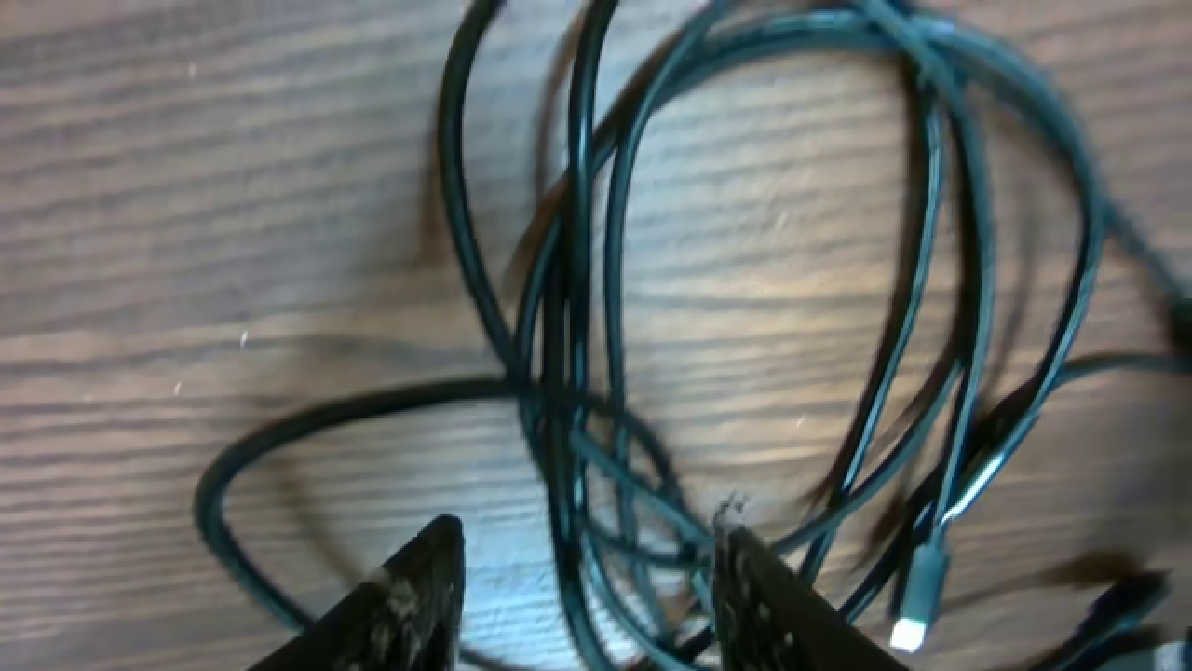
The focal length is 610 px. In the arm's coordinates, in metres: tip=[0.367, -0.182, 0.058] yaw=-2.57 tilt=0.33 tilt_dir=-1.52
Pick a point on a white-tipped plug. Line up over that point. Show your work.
White-tipped plug: at (917, 606)
Going straight down, the gripper lands at: (553, 430)
Error right in the picture ≈ 0.106 m
Error up in the picture ≈ -0.057 m
Picture right, in the arm's axes = (cos(yaw), sin(yaw)) = (cos(-2.57), sin(-2.57)) = (-0.841, -0.541)
Picture up, in the arm's axes = (-sin(yaw), cos(yaw)) = (0.541, -0.841)
Move = error right · picture right + error up · picture up = 0.106 · (-0.841, -0.541) + (-0.057) · (0.541, -0.841) = (-0.120, -0.009) m
New position = tip + move = (0.367, -0.182) + (-0.120, -0.009) = (0.247, -0.191) m
Length of the move = √((-0.120)² + (-0.009)²) = 0.120 m
Lined up before moving (within 0.02 m)? 0.120 ≥ 0.02, so no
